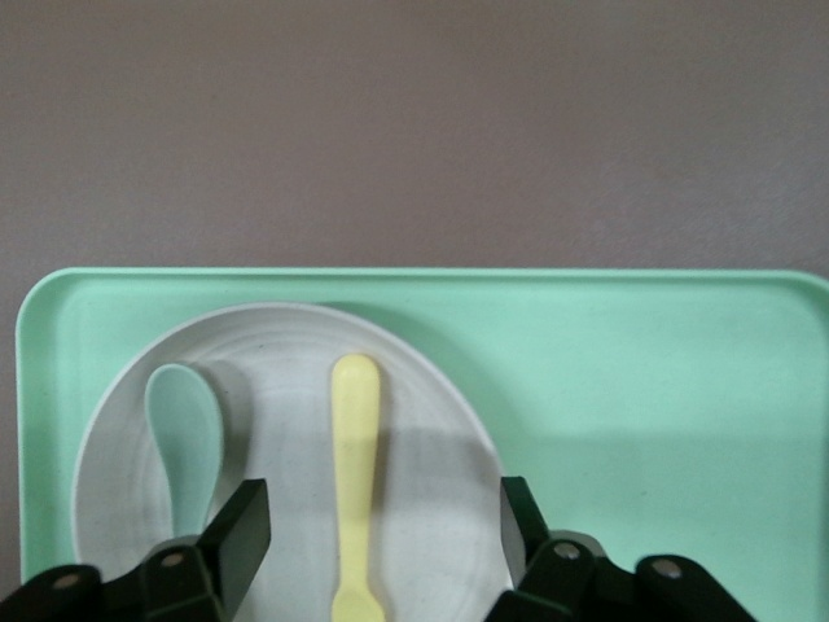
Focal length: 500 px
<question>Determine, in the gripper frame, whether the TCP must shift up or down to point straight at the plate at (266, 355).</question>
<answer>It's up.</answer>
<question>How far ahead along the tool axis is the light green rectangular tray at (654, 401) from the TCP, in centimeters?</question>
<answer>The light green rectangular tray at (654, 401): 5 cm.</answer>
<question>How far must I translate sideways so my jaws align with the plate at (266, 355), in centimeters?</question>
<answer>It's 6 cm to the left.</answer>
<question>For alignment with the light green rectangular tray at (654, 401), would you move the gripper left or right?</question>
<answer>My answer: right.</answer>
